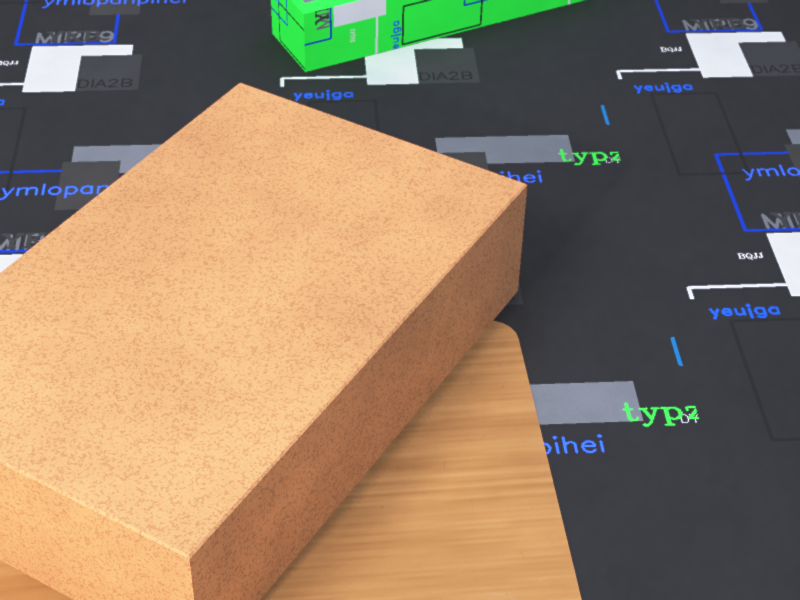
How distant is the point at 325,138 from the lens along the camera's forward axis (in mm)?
636

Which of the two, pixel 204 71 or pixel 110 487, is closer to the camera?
pixel 110 487

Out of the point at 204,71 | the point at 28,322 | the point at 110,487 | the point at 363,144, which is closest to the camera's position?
the point at 110,487

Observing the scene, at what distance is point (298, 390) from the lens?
1.708ft

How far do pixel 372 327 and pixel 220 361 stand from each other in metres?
0.057

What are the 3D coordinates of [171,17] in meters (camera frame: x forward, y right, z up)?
(0.825, -0.126, 0.155)

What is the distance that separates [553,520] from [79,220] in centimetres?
21.8

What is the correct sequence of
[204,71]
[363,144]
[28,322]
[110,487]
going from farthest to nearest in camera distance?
[204,71], [363,144], [28,322], [110,487]

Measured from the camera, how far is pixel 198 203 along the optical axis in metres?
0.600

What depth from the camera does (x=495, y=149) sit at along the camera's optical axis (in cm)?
73.5

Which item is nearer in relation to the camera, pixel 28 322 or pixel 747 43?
pixel 28 322

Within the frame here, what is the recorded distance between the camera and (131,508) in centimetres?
47.9

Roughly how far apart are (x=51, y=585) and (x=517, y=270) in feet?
0.776

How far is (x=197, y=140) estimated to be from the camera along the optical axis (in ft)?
2.079

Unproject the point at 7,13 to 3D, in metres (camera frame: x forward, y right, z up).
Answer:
(0.825, -0.216, 0.157)

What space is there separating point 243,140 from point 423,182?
0.081 meters

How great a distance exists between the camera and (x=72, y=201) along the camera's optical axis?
0.697 meters

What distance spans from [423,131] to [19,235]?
20.3 cm

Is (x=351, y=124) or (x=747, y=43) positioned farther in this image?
(x=747, y=43)

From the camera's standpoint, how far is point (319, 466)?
528 mm

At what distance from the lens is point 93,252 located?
0.576 meters

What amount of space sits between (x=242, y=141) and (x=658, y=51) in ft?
0.908

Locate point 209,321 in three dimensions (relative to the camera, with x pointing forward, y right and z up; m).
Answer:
(0.547, -0.069, -0.008)
